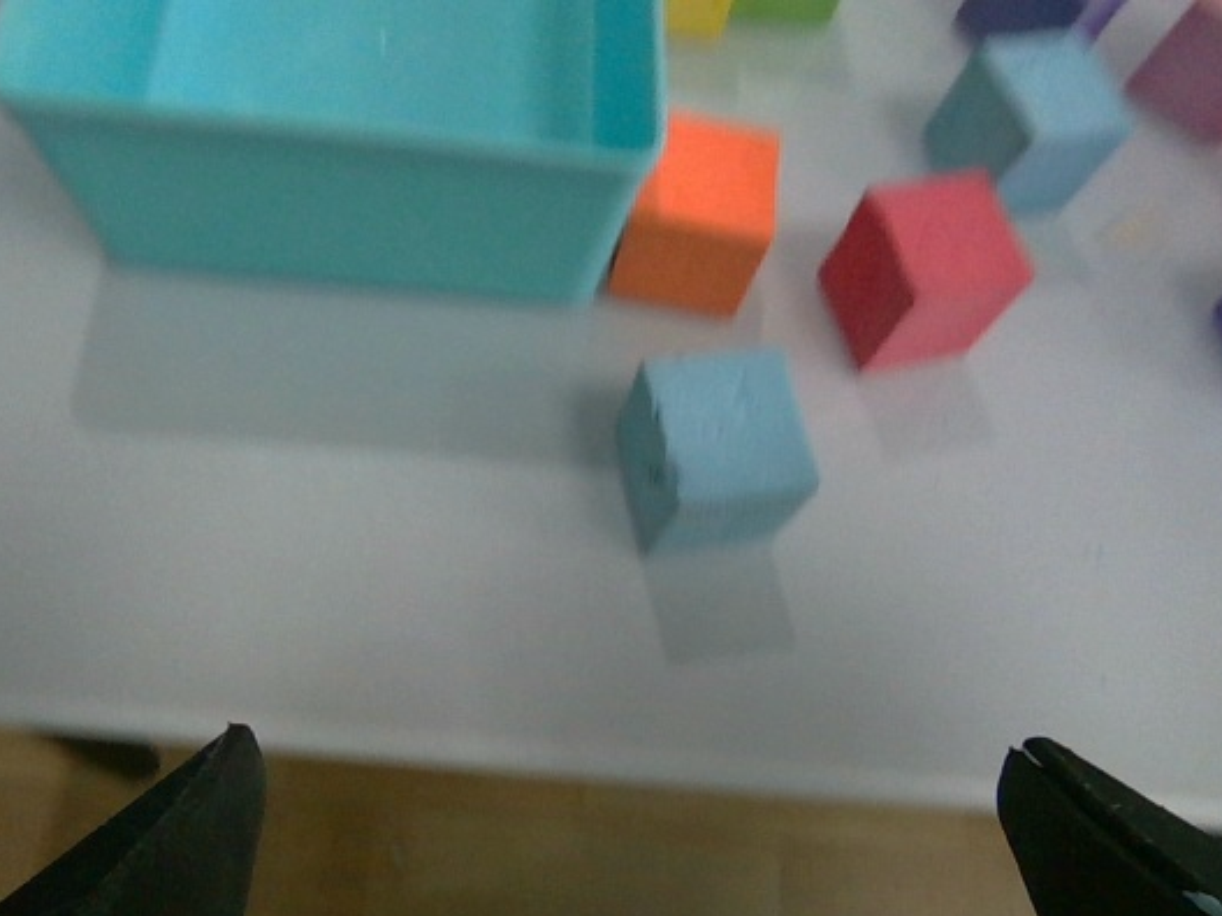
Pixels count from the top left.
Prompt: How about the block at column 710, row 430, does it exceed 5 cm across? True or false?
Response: true

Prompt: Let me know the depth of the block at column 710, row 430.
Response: approximately 34.0 cm

